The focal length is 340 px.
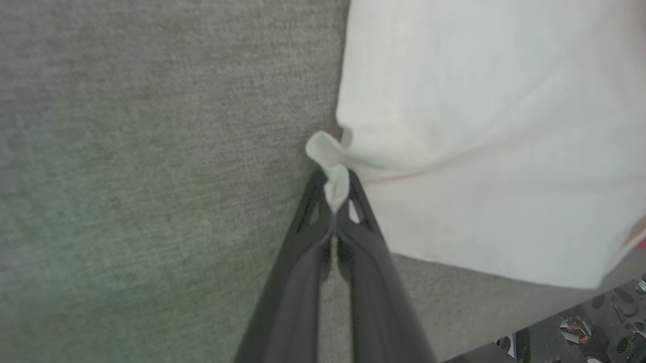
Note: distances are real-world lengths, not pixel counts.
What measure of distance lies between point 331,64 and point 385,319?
0.193ft

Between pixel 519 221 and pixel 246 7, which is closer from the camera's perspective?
pixel 246 7

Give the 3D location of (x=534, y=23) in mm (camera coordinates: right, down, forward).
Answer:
(63, -47, 96)

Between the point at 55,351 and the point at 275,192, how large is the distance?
0.07 m

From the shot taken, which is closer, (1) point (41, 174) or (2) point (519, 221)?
(1) point (41, 174)

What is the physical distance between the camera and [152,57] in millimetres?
72

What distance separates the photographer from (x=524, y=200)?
12.0 cm

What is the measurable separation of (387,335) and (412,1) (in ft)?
0.26

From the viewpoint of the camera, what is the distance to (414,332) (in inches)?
2.40

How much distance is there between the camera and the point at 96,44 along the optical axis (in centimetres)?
6.8

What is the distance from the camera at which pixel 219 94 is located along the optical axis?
7.8 cm

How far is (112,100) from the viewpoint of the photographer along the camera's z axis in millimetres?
72

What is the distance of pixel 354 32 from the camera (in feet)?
0.27

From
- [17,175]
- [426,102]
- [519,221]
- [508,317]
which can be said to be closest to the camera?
[17,175]

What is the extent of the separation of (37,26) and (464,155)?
0.365 ft

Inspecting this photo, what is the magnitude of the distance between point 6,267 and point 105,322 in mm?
27

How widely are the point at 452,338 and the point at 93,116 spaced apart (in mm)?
147

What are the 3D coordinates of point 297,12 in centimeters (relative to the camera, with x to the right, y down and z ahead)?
(-0.6, -4.0, 7.7)

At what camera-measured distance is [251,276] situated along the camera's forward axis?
0.10m

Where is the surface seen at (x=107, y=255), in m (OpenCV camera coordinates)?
(-0.053, 0.018, 0.084)

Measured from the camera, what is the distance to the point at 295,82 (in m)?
0.08

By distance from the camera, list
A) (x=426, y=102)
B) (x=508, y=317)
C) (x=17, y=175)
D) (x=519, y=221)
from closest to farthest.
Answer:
1. (x=17, y=175)
2. (x=426, y=102)
3. (x=519, y=221)
4. (x=508, y=317)

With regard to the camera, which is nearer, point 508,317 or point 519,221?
point 519,221
